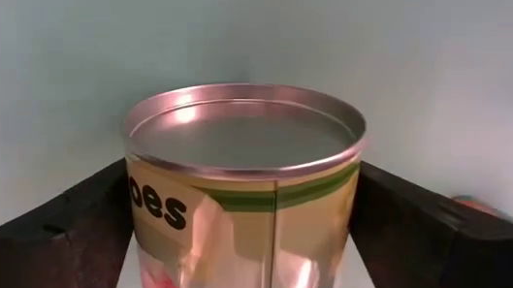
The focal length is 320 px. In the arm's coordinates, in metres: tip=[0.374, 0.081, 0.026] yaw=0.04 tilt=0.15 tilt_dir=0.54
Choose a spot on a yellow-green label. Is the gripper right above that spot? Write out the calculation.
Yellow-green label: at (241, 191)
Spot straight below the gripper: (247, 169)
Gap right in the image ≈ -0.010 m
Gap up in the image ≈ 0.015 m (measured parallel to the ground, though from here the point appears below the landing spot)
Image right, in the arm's axes = (cos(yaw), sin(yaw)) = (cos(0.04), sin(0.04)) = (0.999, 0.040)
Image up, in the arm's axes = (-sin(yaw), cos(yaw)) = (-0.040, 0.999)
Move = gap right × image right + gap up × image up = -0.010 × (0.999, 0.040) + 0.015 × (-0.040, 0.999) = (-0.011, 0.015) m
Target = tip + move = (0.374, 0.081) + (-0.011, 0.015) = (0.363, 0.096) m
Distance to move = √((-0.011)² + 0.015²) = 0.019 m
Lined up (within 0.02 m)? 0.019 < 0.02, so yes
